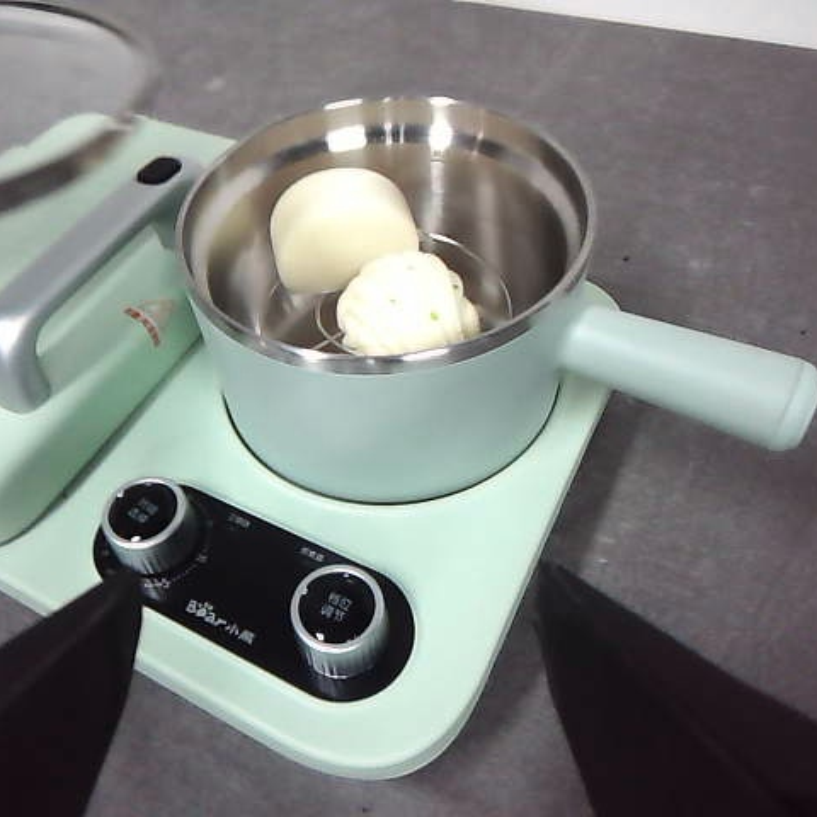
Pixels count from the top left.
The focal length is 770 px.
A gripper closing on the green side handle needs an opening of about 2.8 cm.
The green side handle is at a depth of 25.9 cm.
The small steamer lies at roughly 29.2 cm from the camera.
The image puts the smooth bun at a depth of 31.8 cm.
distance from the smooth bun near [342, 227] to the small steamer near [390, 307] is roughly 4.8 cm
